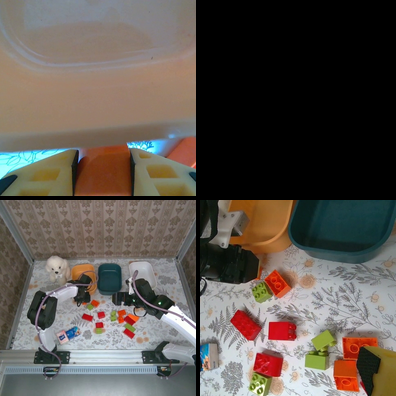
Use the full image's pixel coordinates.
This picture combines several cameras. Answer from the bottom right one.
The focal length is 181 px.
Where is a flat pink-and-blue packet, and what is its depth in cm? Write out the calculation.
Location: (208, 356)
Edges: (205, 344), (211, 369)
Apparent size = sqrt((211 - 205)^2 + (369 - 344)^2) = 26 px
Actual size ≈ 5.2 cm
Distance from the camera = focal length * actual size / apparent size = 181 * 5.2 / 26 = 36.2 cm
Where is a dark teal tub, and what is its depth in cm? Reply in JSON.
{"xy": [349, 213], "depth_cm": 34.8}
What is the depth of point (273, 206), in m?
0.44
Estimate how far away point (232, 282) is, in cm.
29.4
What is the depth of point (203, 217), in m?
0.22
